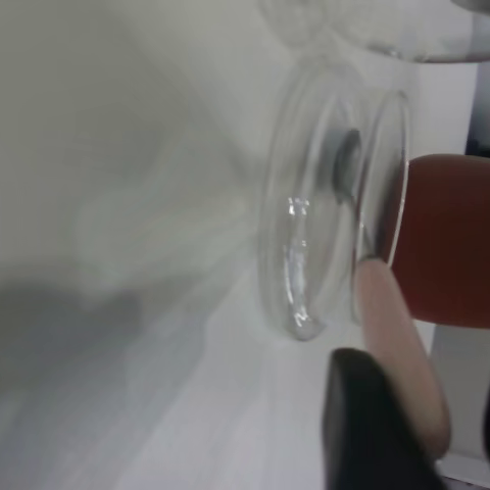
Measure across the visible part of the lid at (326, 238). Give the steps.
True size ≈ 10.4 cm
Opposite edges: (312, 337), (351, 67)
Size in the image = sqrt((351 - 312)^2 + (337 - 67)^2) = 273 px
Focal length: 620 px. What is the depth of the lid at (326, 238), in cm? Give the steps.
Distance from the camera = focal length * true size / size in the image = 620 * 10.4 / 273 = 23.6 cm
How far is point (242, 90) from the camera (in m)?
0.153
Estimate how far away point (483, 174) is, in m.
0.319
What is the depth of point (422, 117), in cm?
42.0
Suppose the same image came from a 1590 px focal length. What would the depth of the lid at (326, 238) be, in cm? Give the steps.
Distance from the camera = focal length * true size / size in the image = 1590 * 10.4 / 273 = 60.6 cm
